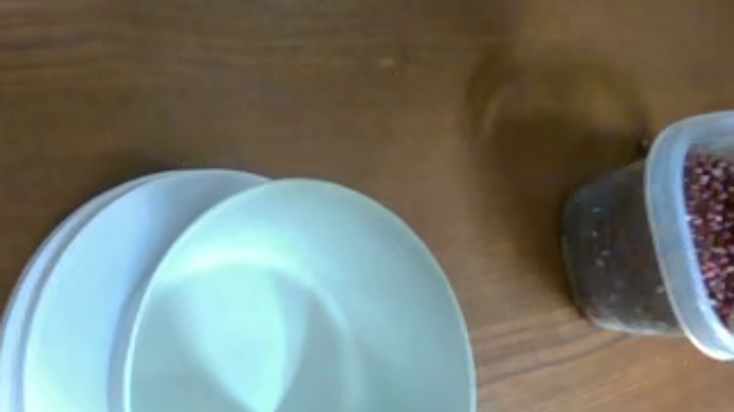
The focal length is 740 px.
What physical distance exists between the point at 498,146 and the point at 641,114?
0.141 metres

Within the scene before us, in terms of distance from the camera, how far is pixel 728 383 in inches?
19.96

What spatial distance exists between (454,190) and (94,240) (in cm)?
20.8

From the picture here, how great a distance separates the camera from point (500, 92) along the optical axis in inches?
16.64

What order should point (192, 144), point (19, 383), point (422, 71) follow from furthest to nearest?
point (422, 71) > point (192, 144) > point (19, 383)

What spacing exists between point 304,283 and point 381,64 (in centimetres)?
14.8

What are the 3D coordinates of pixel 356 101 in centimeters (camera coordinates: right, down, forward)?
(-0.6, -4.9, 35.8)

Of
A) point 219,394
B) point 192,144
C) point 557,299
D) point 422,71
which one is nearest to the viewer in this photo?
point 219,394

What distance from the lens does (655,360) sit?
46.3 centimetres

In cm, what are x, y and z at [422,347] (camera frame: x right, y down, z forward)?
(1.8, 4.8, 25.4)

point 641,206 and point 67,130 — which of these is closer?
point 67,130

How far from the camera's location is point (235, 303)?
0.245 meters

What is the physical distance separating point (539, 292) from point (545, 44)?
0.147 m

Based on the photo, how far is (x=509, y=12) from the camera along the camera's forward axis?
44.3 cm

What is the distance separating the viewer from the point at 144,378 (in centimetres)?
21.9

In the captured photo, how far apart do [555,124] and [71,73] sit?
278 millimetres

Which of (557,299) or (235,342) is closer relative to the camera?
(235,342)

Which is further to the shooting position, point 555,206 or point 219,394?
point 555,206

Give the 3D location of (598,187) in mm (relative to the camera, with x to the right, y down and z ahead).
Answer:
(119, -8, 413)

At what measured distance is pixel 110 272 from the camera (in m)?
0.223

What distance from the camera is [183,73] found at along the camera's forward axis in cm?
30.1

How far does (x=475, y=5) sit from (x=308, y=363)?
0.246 metres

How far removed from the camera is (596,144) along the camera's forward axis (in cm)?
46.8
